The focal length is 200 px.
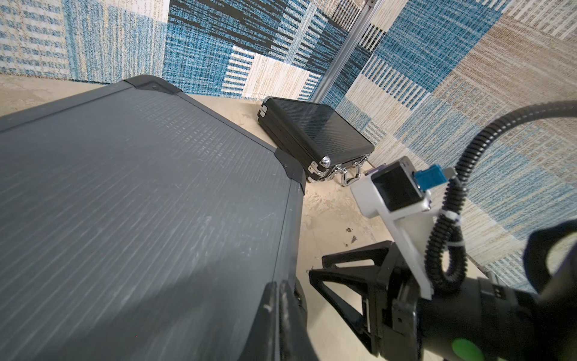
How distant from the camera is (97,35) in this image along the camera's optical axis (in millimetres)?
304

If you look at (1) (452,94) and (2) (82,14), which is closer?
(2) (82,14)

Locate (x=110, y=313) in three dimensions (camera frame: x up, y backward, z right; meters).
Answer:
(-0.063, -0.098, -0.082)

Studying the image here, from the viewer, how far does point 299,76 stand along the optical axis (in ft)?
2.135

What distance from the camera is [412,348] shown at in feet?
0.469

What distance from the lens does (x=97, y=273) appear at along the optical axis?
0.340 feet

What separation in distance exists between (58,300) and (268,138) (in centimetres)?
39.1

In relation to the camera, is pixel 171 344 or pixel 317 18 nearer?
pixel 171 344

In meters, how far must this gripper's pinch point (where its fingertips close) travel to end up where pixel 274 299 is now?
0.016

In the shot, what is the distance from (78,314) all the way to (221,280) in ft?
0.218

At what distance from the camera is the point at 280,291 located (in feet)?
0.280

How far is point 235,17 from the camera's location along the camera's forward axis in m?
0.410

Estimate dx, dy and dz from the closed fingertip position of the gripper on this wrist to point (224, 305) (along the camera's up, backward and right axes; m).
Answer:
(-0.023, -0.026, -0.033)

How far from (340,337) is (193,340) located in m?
0.174

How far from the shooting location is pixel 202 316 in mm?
113

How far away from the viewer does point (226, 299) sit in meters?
0.123

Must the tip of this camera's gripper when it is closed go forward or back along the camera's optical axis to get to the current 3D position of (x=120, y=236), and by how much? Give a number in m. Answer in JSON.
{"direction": "forward", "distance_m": 0.023}

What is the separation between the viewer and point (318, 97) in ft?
2.549

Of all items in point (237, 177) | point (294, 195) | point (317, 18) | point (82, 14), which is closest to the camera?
point (237, 177)

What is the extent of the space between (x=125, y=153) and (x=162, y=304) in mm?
111

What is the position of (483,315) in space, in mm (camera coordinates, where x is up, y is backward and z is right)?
(-85, -131, 133)

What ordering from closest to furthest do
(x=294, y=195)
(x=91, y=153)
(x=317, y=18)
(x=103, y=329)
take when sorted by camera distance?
(x=103, y=329)
(x=91, y=153)
(x=294, y=195)
(x=317, y=18)

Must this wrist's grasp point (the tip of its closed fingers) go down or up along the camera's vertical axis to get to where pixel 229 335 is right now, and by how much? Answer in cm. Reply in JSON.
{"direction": "down", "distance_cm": 3.4}

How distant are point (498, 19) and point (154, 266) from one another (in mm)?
790

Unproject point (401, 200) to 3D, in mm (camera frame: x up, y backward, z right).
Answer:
(-17, -144, 87)

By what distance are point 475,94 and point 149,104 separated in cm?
72.2

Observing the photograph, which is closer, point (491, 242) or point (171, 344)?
point (171, 344)
